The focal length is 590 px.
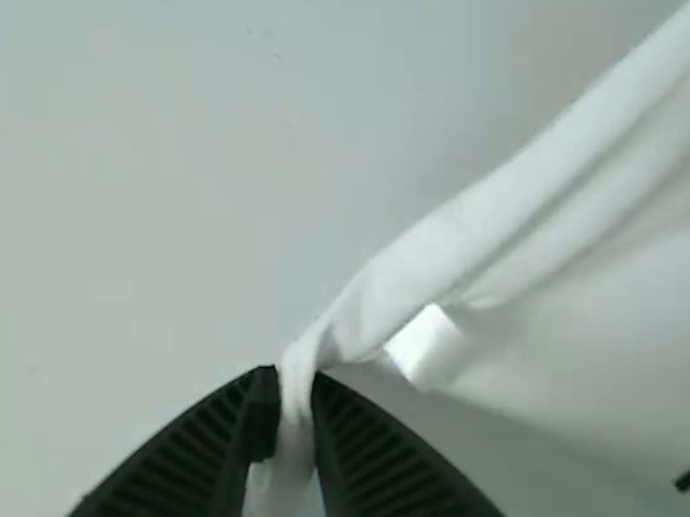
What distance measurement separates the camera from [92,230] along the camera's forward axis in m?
0.319

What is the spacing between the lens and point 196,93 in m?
0.300

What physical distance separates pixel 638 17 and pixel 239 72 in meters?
0.214

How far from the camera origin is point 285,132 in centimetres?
31.9

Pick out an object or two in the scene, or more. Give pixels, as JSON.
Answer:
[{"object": "white shirt", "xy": [556, 306]}]

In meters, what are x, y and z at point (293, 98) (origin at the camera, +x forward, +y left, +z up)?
(0.313, 0.027, 0.084)

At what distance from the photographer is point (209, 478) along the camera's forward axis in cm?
9.5

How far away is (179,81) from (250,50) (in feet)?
0.128

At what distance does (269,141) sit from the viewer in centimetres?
31.9

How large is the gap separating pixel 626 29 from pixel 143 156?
26.7 cm

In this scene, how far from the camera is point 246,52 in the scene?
0.302 meters

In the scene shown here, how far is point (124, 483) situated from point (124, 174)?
0.251 metres

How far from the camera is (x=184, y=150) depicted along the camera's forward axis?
31.3cm

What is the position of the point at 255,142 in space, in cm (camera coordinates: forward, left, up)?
(31.8, 4.8, 6.2)

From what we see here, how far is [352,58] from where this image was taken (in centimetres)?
31.2
